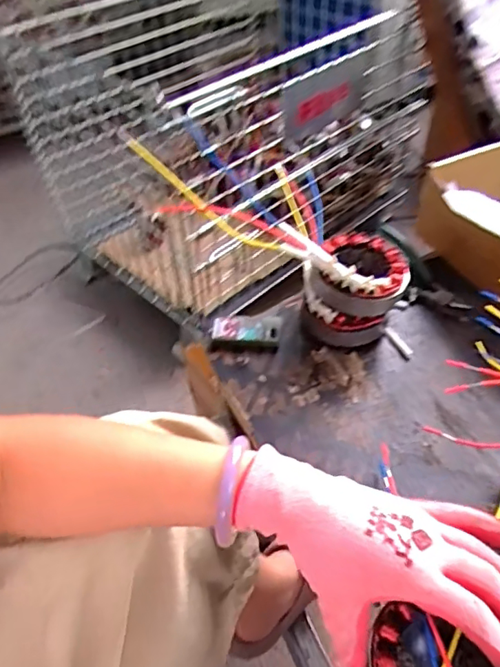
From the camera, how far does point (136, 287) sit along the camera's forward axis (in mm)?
1237

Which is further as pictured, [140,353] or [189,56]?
[189,56]

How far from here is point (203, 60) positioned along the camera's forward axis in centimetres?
166.5

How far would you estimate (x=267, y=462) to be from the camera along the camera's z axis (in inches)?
13.00

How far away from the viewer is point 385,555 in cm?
29.9

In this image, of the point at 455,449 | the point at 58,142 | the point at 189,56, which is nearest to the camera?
the point at 455,449

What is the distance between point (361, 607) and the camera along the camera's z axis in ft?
1.007

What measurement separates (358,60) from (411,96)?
0.226 meters

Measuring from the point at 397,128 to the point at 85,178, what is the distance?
2.673ft

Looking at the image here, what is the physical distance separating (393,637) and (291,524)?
0.303ft

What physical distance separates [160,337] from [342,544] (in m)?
1.000

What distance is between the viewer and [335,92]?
41.72 inches

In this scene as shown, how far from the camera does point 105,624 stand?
36.0 centimetres

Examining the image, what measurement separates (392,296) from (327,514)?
0.221m

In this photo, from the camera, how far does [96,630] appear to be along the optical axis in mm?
358

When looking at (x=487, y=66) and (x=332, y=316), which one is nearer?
(x=332, y=316)

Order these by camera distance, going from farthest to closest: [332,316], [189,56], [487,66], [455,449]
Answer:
[189,56] > [487,66] > [332,316] > [455,449]

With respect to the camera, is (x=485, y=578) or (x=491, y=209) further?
(x=491, y=209)

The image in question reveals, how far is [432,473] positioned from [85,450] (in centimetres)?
27.1

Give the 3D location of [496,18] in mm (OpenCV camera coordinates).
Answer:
(503, -642, 1063)

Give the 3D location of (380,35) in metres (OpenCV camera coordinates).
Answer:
(0.265, -0.604, 1.059)

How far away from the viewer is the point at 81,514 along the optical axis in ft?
1.150

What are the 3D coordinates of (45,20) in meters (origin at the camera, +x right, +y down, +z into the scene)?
(-0.520, -0.794, 1.325)
